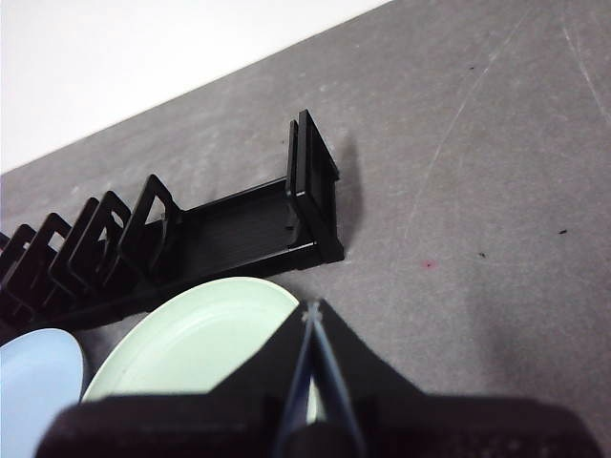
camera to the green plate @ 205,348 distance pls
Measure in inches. about 14.0 in
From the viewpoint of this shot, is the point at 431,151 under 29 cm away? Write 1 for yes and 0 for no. 0
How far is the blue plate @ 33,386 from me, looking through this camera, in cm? about 40.7 cm
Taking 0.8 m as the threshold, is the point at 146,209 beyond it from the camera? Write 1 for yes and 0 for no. 0
